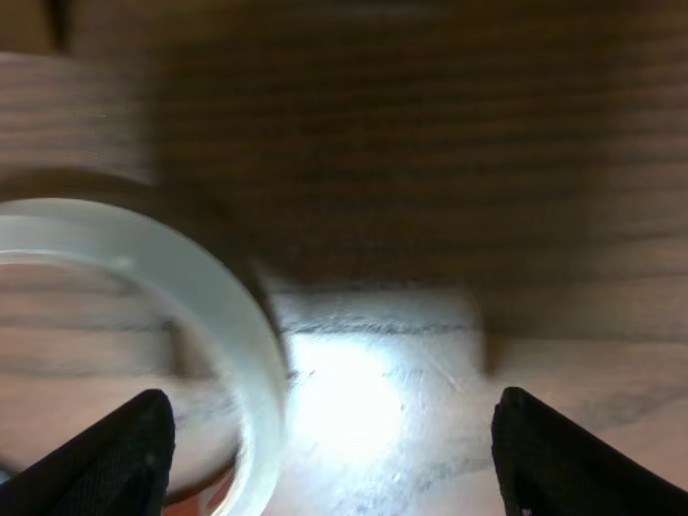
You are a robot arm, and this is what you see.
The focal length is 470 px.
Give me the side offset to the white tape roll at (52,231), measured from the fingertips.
Left by 5.1 centimetres
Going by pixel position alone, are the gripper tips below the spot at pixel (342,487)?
No
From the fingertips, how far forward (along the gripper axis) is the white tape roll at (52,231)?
0.8 centimetres
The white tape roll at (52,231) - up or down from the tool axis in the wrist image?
Up
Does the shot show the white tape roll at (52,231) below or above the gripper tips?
Above
